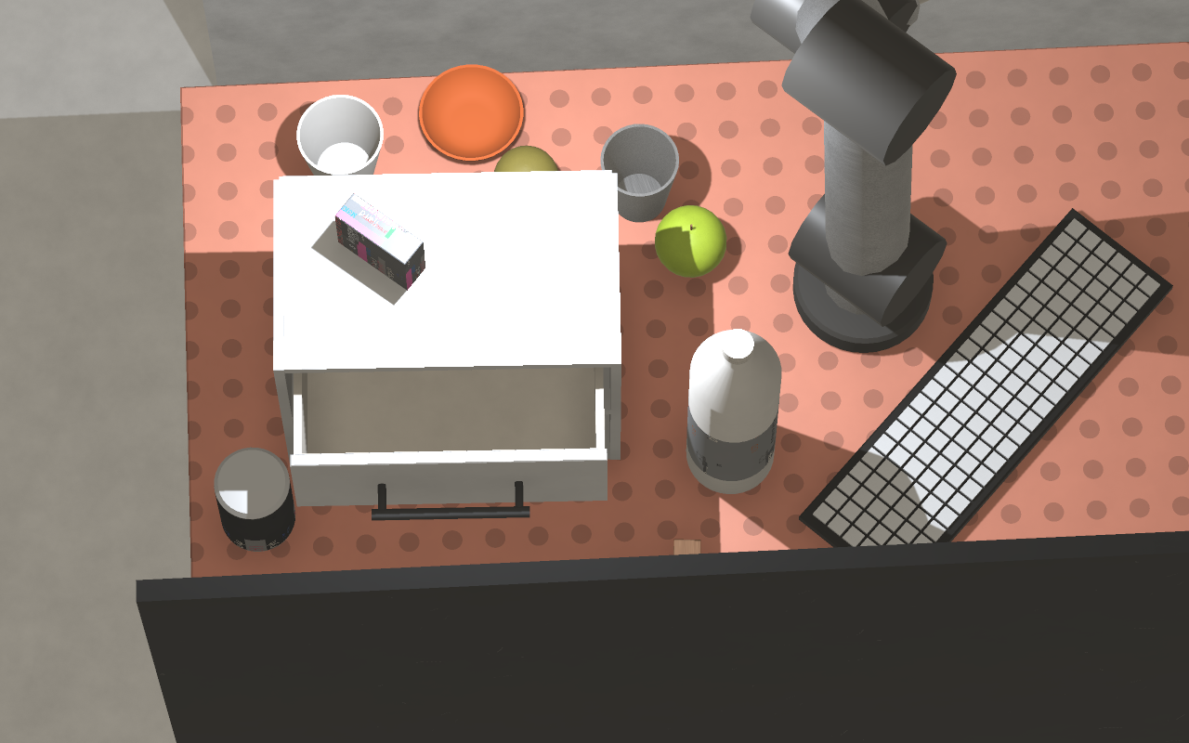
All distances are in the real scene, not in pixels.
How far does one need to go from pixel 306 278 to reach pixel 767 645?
1.912 ft

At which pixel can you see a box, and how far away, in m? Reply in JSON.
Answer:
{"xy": [380, 241], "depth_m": 4.789}

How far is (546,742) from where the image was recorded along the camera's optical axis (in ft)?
16.17

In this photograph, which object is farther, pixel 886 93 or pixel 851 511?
pixel 851 511

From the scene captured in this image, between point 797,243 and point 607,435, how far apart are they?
274 mm

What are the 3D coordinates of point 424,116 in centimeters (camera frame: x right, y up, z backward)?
(-17.4, 26.0, -518.1)

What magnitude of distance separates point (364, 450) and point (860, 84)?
0.70 m

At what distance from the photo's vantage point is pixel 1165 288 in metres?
5.13

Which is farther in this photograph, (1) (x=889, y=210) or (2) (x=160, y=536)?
(2) (x=160, y=536)

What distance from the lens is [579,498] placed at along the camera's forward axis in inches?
193.06

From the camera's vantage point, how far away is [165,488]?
19.563 ft

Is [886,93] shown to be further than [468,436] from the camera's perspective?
No

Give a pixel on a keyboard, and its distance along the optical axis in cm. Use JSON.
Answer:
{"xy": [991, 393], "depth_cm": 508.9}

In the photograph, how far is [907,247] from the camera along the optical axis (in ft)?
16.34

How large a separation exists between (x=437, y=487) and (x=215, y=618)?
1.377 ft

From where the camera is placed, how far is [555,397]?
4.95m

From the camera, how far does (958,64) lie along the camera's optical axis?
205.81 inches

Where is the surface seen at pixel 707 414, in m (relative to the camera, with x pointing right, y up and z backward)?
(0.108, -0.041, -4.874)

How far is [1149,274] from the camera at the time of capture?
16.839 feet
